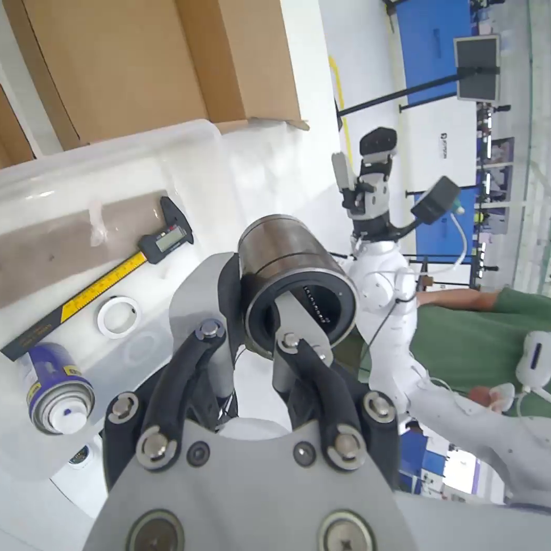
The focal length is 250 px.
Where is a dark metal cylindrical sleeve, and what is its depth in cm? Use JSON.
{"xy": [292, 283], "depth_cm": 11.3}
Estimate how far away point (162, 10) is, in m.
0.285
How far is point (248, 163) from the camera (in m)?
0.435
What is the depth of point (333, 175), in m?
0.692
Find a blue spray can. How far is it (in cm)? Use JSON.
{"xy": [56, 392], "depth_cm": 17.4}
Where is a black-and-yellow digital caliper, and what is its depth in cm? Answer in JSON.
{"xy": [100, 285], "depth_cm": 26.8}
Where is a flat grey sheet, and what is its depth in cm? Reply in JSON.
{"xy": [38, 256], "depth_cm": 22.9}
